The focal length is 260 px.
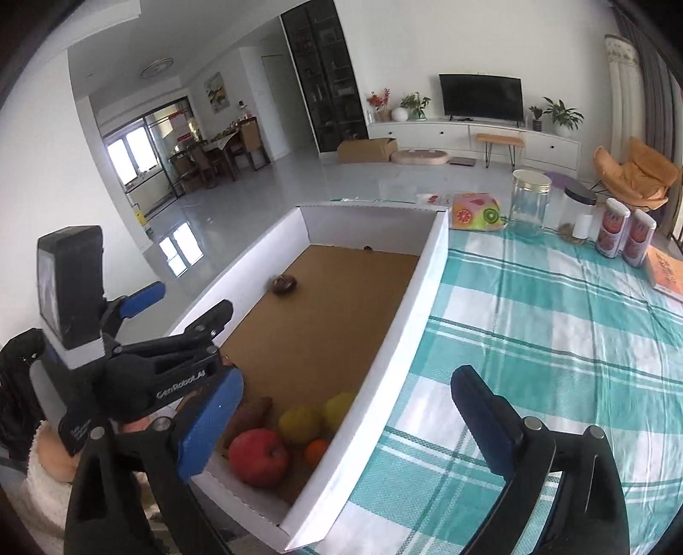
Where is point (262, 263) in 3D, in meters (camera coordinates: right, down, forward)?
(-0.153, -0.056, 0.466)

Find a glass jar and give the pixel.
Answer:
(529, 200)

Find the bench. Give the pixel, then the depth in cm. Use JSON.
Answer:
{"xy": [502, 140], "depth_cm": 178.7}

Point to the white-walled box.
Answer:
[427,299]

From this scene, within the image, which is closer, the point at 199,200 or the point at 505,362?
the point at 505,362

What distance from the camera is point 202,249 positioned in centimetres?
212.6

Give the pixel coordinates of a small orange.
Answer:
(316, 452)

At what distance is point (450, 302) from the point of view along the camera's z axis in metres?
0.385

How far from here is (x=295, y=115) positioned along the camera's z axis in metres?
3.795

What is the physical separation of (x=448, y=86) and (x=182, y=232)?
340.7 centimetres

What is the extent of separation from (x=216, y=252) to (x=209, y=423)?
222.0 cm

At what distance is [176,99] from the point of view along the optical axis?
323.1cm

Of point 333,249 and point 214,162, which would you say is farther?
point 214,162

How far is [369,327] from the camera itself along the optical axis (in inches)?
14.93

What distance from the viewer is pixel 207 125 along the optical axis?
380.0 cm

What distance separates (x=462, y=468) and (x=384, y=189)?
2126 millimetres

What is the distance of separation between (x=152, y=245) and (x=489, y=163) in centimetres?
400.3

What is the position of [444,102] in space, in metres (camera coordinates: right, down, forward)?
(1.034, -2.010, 2.077)

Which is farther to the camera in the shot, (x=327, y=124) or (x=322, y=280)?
(x=327, y=124)

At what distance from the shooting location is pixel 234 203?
2.810m

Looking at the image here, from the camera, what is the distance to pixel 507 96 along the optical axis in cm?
166.1

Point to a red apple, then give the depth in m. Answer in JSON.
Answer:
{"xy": [258, 457], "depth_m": 0.220}
